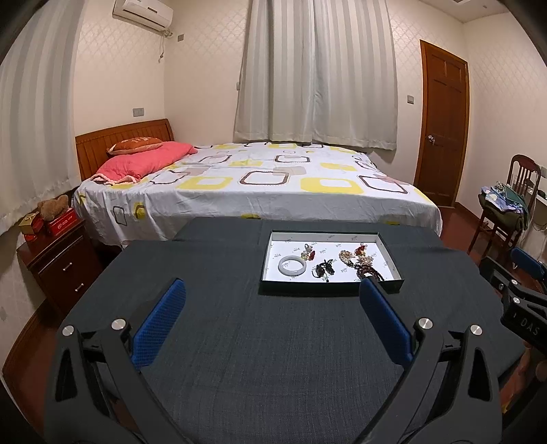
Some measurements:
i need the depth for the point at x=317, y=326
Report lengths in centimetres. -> 35.8
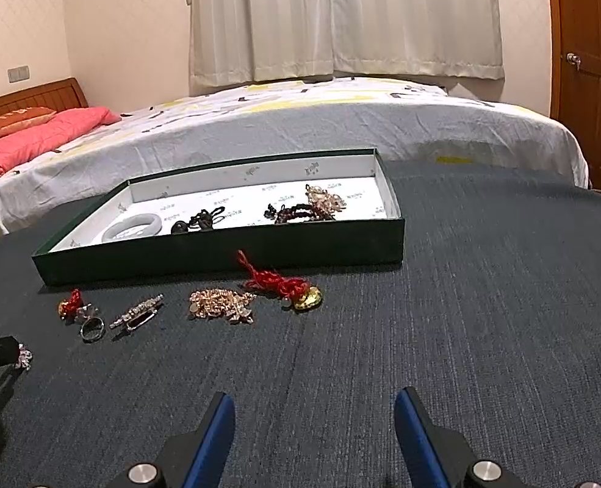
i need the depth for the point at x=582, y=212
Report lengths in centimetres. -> 31.6
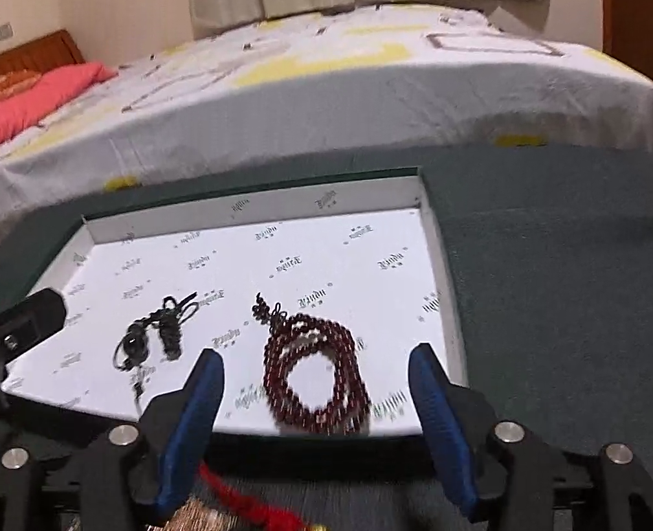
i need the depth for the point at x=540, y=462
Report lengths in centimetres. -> 6.4
